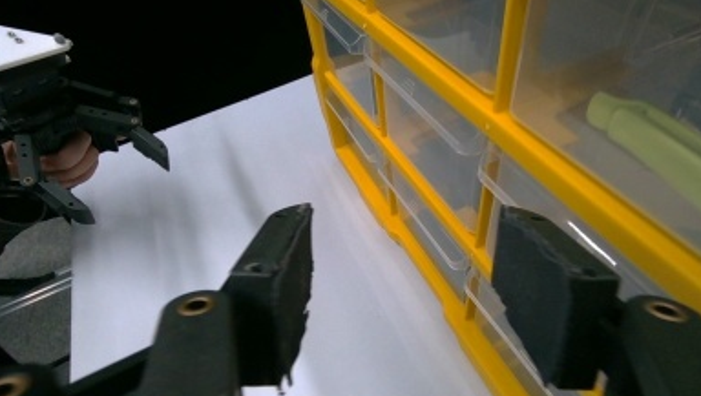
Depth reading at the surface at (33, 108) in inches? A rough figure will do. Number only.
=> 13
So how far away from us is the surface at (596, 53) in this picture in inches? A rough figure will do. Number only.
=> 5
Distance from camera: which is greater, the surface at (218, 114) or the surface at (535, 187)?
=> surface at (218, 114)
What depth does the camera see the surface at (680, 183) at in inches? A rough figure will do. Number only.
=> 4
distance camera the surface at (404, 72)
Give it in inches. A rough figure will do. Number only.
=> 9
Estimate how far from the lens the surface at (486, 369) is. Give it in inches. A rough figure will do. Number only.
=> 11
